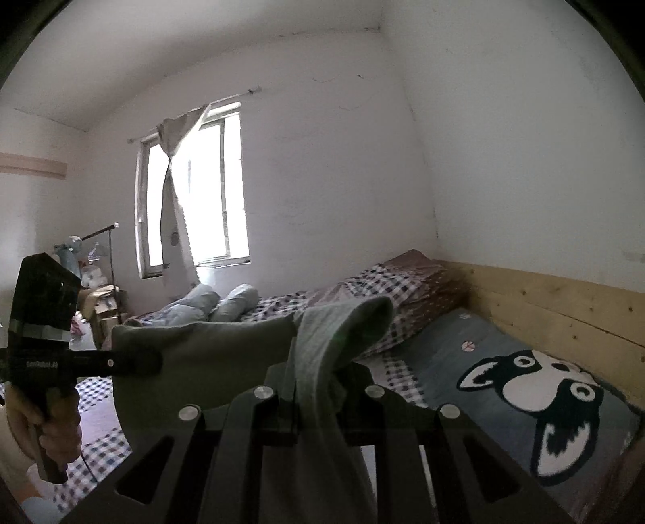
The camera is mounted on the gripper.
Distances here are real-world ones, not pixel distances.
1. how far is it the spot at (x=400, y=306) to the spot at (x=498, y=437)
70.2 cm
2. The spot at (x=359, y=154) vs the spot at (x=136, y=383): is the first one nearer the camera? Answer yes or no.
no
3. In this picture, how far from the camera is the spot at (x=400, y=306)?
96.6 cm
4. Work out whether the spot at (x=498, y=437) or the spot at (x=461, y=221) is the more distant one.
the spot at (x=461, y=221)
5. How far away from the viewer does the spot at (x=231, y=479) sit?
4.1 cm
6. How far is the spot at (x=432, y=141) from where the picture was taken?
116.3 cm
